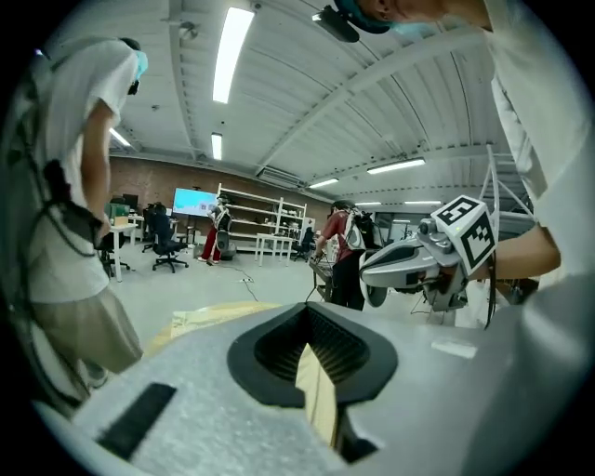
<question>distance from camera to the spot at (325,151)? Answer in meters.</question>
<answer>2.89</answer>
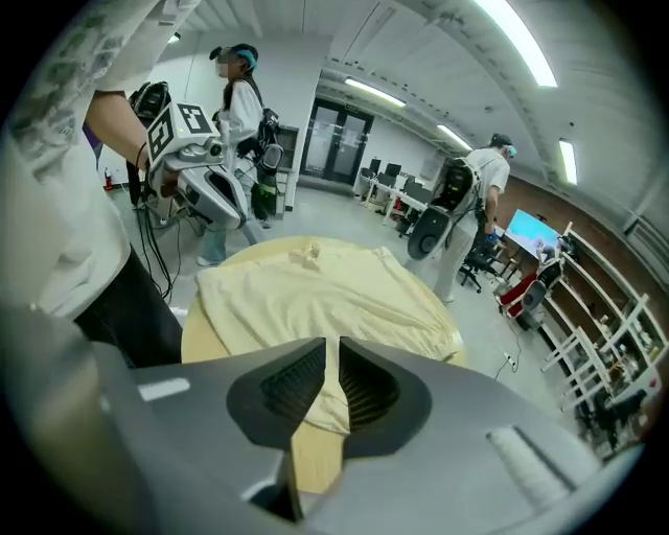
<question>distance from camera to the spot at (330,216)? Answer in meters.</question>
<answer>2.86</answer>
